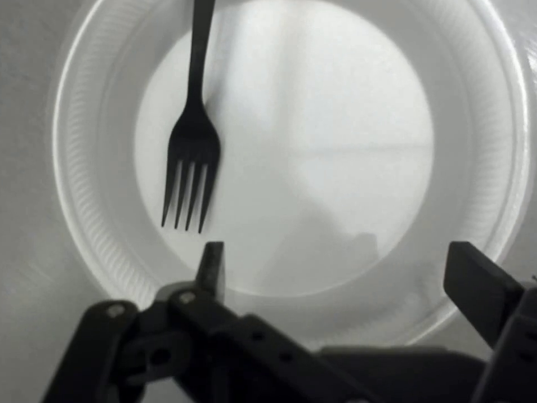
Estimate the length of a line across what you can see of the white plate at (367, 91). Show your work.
Physical size ~ 21.7 cm
Edge pixels: (56, 173), (531, 173)
Size in the image = 531 - 56 = 475 px
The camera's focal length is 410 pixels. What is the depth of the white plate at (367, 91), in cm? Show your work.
Distance = focal length * physical size / size in the image = 410 * 21.7 / 475 = 18.7 cm
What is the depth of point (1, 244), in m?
0.241
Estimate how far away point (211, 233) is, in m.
0.221
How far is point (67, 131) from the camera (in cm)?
20.5
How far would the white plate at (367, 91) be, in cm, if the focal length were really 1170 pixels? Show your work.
Distance = focal length * physical size / size in the image = 1170 * 21.7 / 475 = 53.5 cm
